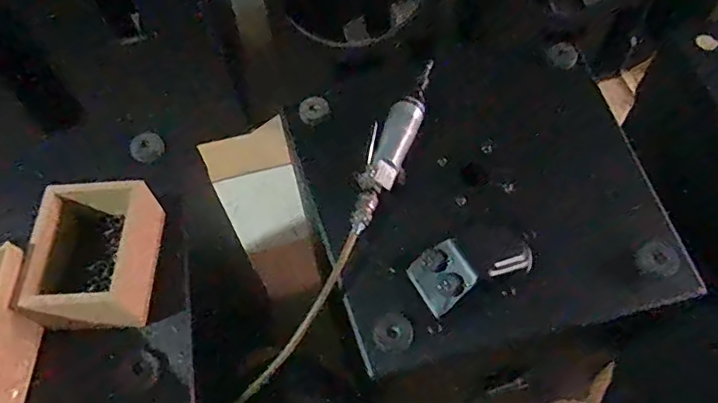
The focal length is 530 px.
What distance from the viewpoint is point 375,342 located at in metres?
0.53

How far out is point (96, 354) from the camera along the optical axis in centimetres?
55.7

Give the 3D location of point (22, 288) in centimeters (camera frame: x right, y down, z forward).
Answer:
(-32.7, 8.5, 51.3)

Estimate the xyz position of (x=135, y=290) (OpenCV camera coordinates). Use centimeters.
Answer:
(-23.3, 9.3, 55.1)

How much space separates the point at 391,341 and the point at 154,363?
246mm

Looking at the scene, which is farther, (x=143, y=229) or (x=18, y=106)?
(x=18, y=106)

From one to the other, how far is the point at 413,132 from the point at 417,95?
6.3cm

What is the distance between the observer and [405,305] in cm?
55.3

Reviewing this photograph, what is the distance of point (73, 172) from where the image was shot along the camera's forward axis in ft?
4.06

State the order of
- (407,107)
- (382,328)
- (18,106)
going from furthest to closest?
1. (18,106)
2. (407,107)
3. (382,328)

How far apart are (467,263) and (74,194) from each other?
0.42m

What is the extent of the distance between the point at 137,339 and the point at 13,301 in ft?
0.39

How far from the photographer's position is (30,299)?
1.649 ft

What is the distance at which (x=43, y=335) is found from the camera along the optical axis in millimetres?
554

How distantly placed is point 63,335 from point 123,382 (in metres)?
0.09

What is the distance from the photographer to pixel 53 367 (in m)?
0.56

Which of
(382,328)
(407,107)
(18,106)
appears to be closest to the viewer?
(382,328)

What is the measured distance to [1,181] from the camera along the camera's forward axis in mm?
1224

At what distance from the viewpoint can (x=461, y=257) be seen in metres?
0.54

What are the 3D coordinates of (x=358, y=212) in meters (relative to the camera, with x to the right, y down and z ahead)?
(-0.001, 0.013, 0.591)

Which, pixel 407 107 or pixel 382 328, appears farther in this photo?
pixel 407 107

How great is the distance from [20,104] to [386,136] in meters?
0.95

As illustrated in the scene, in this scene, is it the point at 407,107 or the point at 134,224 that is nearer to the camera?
the point at 134,224
